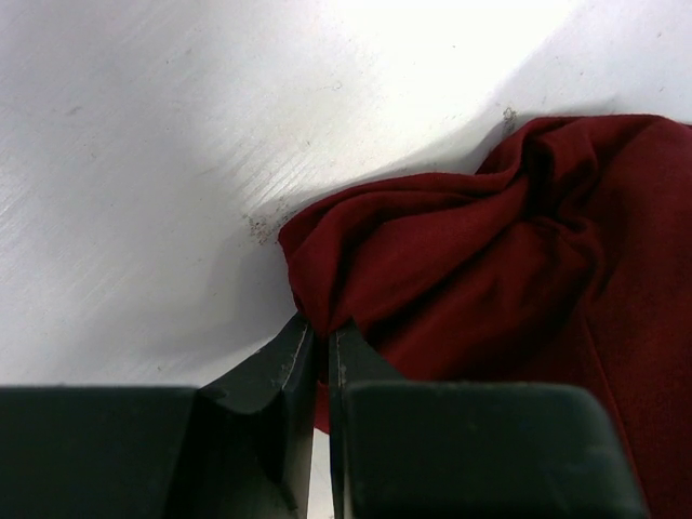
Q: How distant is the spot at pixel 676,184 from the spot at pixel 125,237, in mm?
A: It comes to 156 mm.
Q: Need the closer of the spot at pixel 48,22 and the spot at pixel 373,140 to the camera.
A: Looks like the spot at pixel 48,22.
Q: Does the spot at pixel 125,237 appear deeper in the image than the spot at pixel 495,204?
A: No.
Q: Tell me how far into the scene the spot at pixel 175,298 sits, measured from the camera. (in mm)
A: Close to 118 mm.
